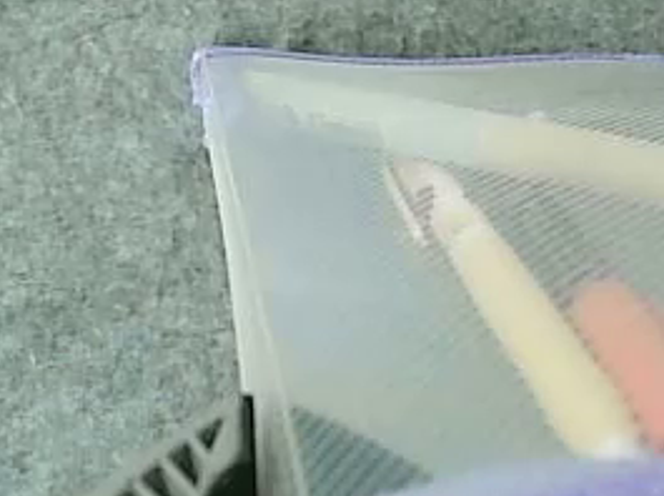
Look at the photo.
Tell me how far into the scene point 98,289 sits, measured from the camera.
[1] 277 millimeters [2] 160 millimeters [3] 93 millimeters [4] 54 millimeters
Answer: [1] 277 millimeters
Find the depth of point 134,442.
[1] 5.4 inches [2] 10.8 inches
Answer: [2] 10.8 inches
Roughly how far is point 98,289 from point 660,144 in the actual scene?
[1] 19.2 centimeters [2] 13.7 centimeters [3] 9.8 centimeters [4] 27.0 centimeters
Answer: [2] 13.7 centimeters
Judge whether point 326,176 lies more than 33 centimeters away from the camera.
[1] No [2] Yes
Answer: [1] No
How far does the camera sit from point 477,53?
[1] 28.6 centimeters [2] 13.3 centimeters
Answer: [1] 28.6 centimeters
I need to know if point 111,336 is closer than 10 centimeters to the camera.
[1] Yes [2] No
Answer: [2] No
